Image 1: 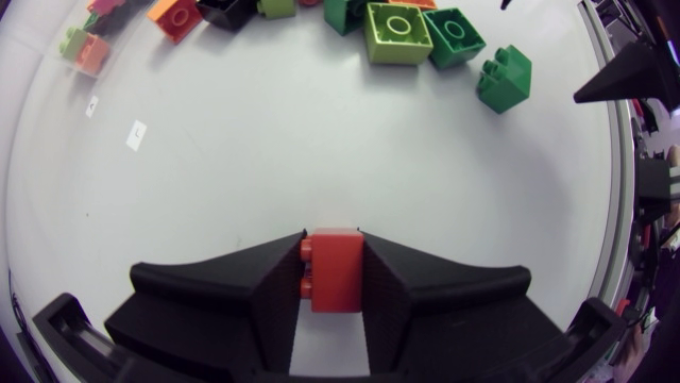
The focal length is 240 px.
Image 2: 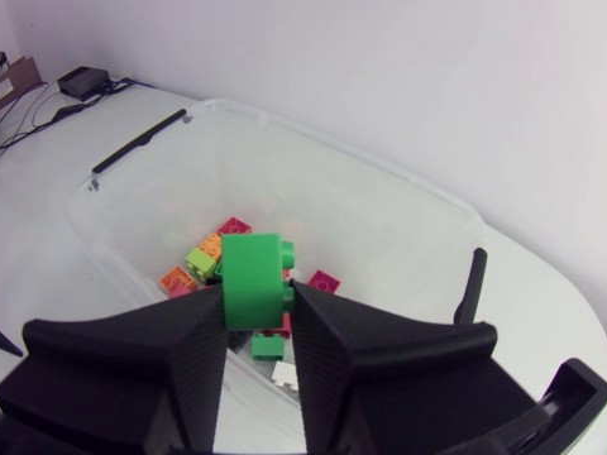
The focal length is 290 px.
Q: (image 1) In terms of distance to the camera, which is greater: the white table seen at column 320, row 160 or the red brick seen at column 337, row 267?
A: The white table
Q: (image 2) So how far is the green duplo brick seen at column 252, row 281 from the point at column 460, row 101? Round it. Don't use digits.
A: Forty centimetres
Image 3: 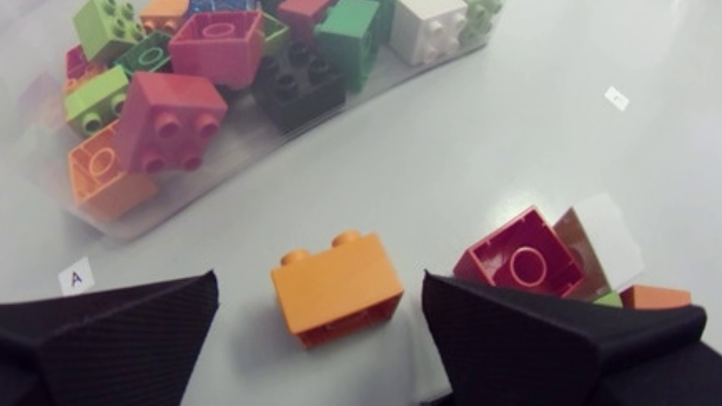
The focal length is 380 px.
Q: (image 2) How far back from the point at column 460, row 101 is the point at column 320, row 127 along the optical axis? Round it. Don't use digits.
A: Seventeen centimetres
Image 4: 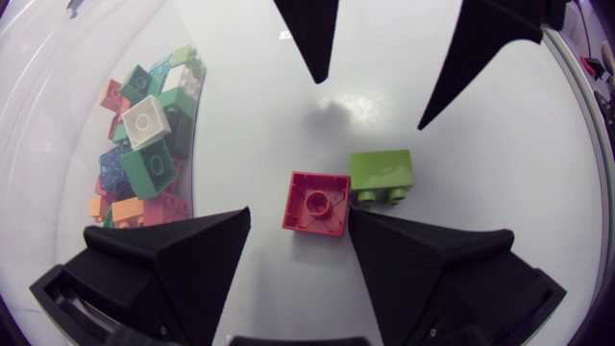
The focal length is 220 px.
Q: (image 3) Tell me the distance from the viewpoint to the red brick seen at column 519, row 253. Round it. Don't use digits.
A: Eleven centimetres
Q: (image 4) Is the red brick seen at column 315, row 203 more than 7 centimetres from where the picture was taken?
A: Yes
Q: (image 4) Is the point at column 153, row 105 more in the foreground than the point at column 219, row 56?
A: Yes
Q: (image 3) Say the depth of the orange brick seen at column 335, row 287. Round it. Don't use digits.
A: Ten centimetres
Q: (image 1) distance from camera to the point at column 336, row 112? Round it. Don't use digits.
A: Twelve centimetres
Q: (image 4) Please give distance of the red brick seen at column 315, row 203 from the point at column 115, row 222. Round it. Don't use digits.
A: Twelve centimetres
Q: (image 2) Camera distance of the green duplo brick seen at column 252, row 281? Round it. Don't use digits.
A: Nine centimetres
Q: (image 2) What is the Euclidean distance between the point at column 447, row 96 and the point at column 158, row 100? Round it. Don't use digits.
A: Sixty-three centimetres
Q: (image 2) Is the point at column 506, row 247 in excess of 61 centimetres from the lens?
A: No
